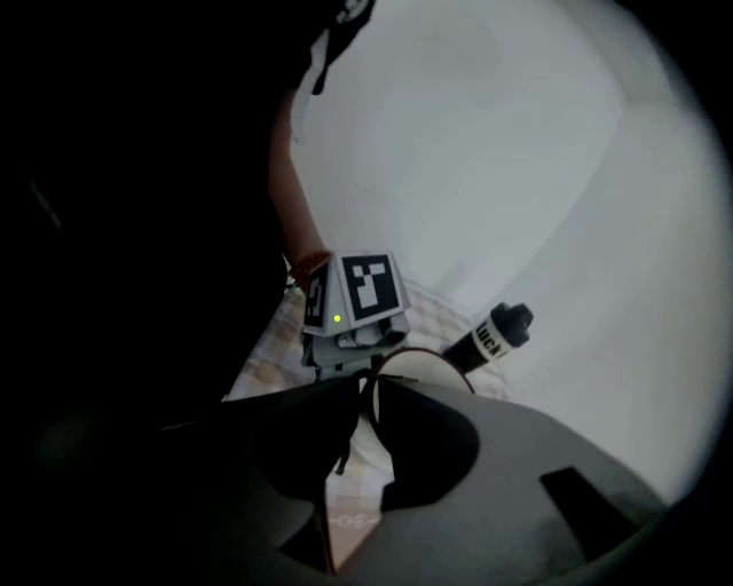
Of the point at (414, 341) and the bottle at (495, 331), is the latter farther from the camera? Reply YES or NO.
NO
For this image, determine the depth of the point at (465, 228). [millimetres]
approx. 449 millimetres
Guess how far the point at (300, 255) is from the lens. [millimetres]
approx. 218 millimetres
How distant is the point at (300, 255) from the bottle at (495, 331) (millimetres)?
approx. 337 millimetres
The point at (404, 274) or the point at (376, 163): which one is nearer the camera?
the point at (376, 163)
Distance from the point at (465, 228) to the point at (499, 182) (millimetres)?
approx. 163 millimetres
